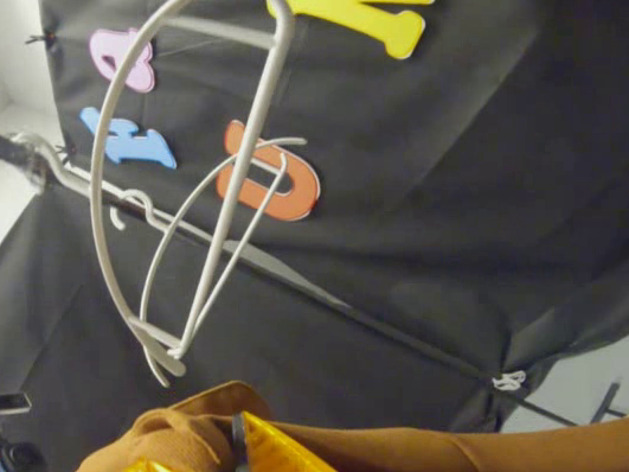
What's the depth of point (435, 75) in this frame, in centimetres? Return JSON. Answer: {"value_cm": 61.2}
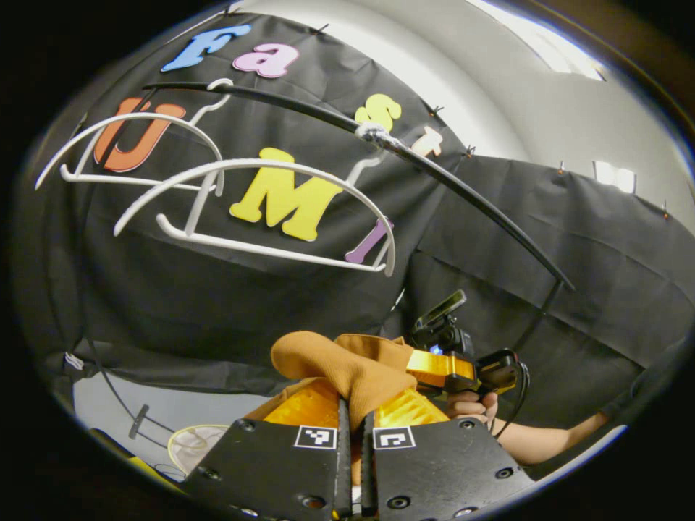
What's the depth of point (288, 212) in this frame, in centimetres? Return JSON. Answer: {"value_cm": 74.2}
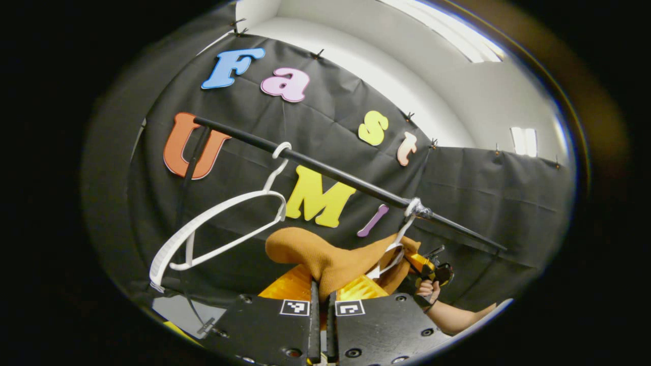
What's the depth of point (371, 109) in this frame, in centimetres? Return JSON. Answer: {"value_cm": 78.1}
